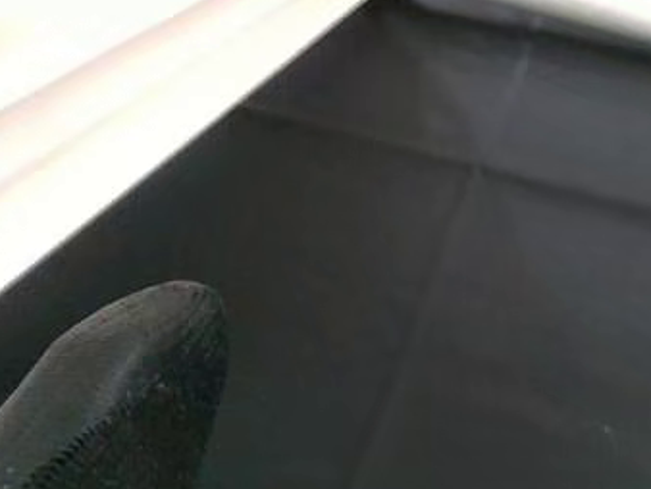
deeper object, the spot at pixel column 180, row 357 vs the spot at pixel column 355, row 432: The spot at pixel column 355, row 432
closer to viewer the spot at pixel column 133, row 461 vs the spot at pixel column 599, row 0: The spot at pixel column 133, row 461
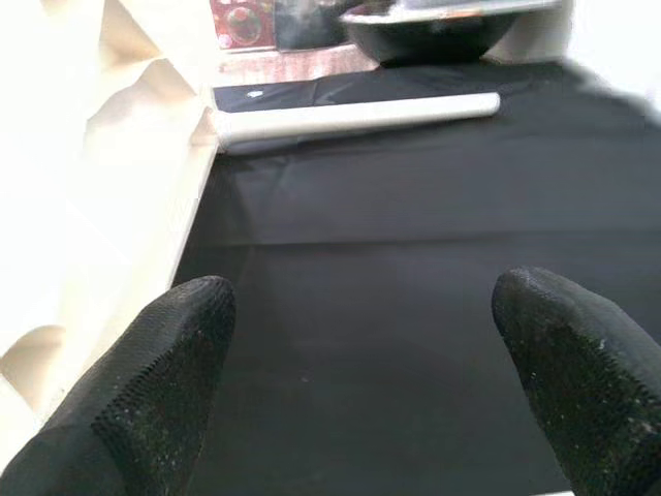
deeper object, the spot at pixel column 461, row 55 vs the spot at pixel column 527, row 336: The spot at pixel column 461, row 55
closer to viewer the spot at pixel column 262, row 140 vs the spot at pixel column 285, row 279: The spot at pixel column 285, row 279
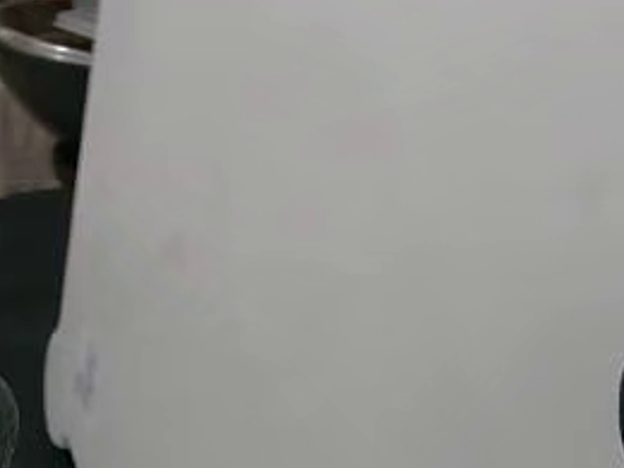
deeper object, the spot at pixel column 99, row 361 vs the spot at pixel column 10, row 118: The spot at pixel column 10, row 118
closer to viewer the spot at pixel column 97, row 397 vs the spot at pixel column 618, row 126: The spot at pixel column 618, row 126
